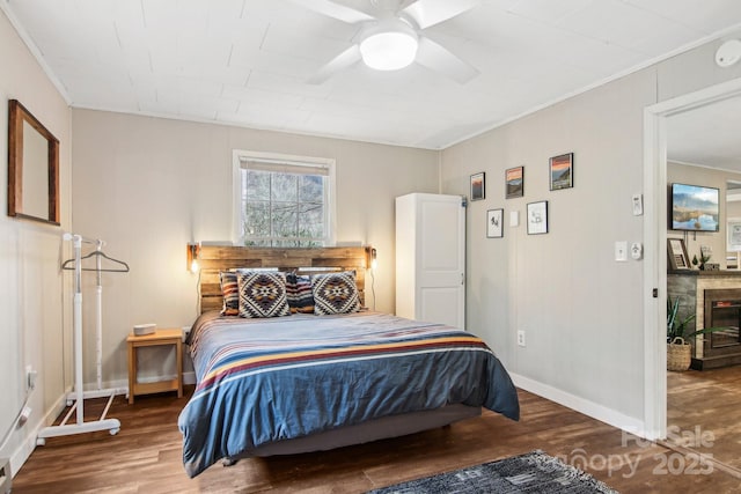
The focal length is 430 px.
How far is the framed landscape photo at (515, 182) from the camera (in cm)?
392.6
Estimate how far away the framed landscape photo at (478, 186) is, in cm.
441.4
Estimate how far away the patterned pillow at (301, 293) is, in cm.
393.4
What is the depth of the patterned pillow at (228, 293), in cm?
374.2
